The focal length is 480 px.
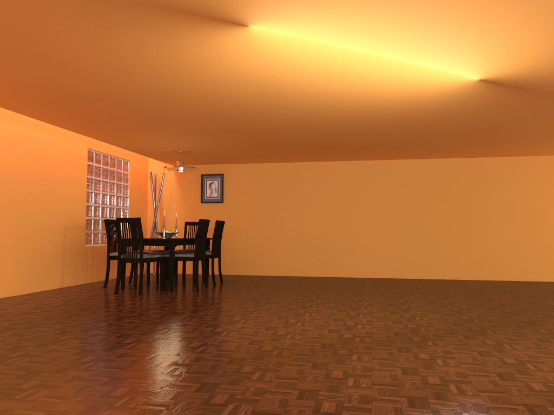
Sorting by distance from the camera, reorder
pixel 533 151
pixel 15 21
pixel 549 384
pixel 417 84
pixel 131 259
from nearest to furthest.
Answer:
pixel 549 384 < pixel 15 21 < pixel 417 84 < pixel 131 259 < pixel 533 151

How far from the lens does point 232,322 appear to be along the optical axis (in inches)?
136

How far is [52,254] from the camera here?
5.42 m

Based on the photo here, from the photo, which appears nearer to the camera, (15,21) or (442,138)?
(15,21)

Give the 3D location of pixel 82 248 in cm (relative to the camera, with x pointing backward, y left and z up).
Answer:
(-597, 242, -52)

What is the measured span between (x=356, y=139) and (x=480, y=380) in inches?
145

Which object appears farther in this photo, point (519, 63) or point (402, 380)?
point (519, 63)

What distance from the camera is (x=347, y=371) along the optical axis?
87.8 inches

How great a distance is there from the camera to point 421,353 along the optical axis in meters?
2.57

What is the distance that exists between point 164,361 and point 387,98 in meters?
2.60

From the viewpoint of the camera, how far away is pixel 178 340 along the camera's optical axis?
2.85 metres

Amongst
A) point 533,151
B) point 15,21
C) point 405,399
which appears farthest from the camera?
point 533,151

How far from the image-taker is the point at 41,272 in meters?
5.23

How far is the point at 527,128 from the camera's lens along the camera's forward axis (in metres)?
4.87

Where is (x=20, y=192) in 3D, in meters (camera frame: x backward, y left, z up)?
(-4.94, 2.64, 0.16)

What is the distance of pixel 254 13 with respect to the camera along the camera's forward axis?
2.35 m

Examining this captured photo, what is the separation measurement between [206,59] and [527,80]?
2.22 metres

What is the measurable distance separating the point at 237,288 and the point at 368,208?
2502 mm

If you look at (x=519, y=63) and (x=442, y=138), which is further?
(x=442, y=138)

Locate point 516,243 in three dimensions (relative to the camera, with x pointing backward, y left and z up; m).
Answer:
(-6.59, -3.29, -0.49)

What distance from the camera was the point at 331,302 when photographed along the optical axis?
4.47m

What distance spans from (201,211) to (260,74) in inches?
177

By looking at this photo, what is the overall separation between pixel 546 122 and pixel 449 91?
5.43 feet
